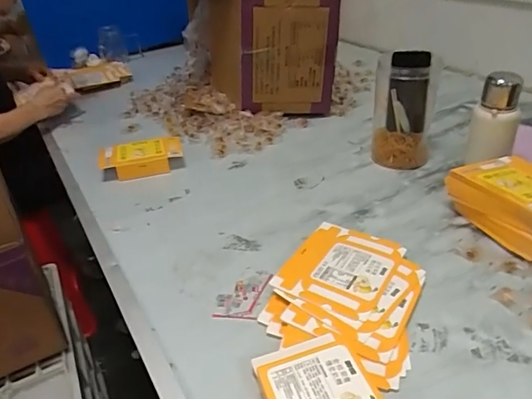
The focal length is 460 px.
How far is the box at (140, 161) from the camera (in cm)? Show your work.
Edges: (98, 165), (183, 152)
True size: about 18.0 cm
Size in pixels = sqrt((183 - 98)^2 + (165 - 152)^2) = 86 px
Depth = focal length * true size / size in pixels = 460 * 18.0 / 86 = 96.3 cm
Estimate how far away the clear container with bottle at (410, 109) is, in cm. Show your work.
Edges: (411, 50), (393, 169)
True size: about 23.6 cm
Size in pixels = sqrt((411 - 393)^2 + (169 - 50)^2) = 120 px
Depth = focal length * true size / size in pixels = 460 * 23.6 / 120 = 90.5 cm
